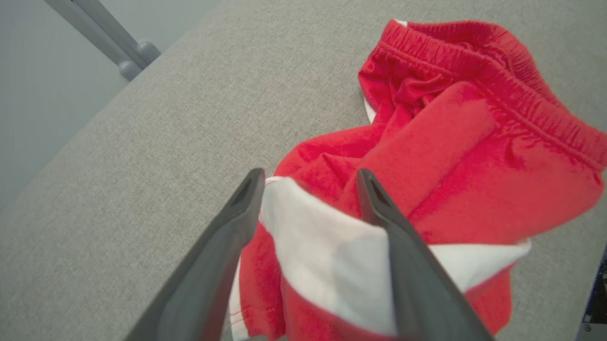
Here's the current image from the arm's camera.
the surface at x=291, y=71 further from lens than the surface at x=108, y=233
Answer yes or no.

yes

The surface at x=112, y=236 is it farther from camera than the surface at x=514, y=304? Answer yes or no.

yes

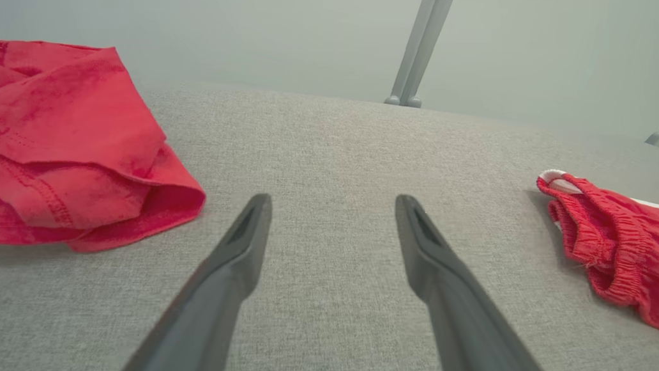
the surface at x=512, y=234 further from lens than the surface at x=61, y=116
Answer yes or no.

yes

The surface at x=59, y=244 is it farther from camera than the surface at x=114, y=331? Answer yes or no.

yes

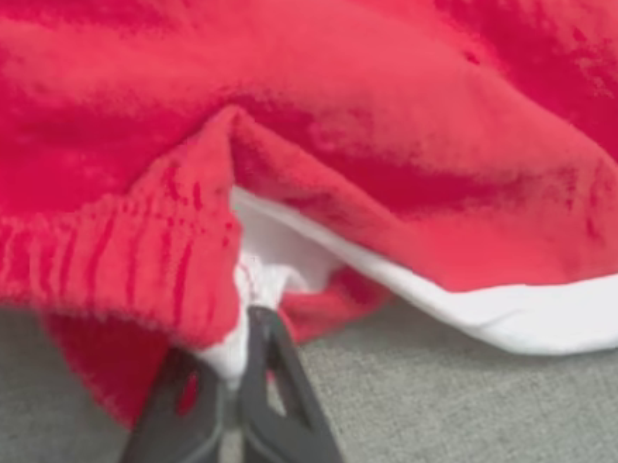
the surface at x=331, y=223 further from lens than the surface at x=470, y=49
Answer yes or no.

no

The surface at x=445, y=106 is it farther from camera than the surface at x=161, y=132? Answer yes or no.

yes

